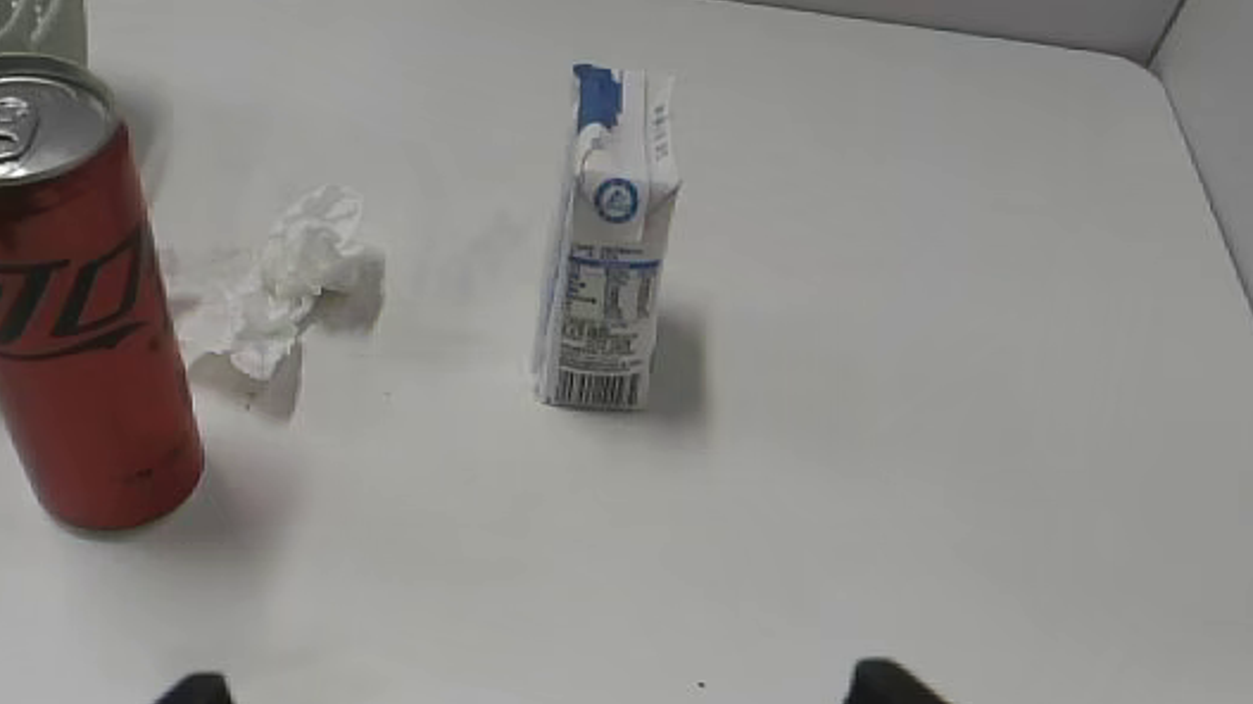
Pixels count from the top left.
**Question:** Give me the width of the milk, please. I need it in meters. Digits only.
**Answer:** 0.035

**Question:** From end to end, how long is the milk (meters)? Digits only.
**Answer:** 0.115

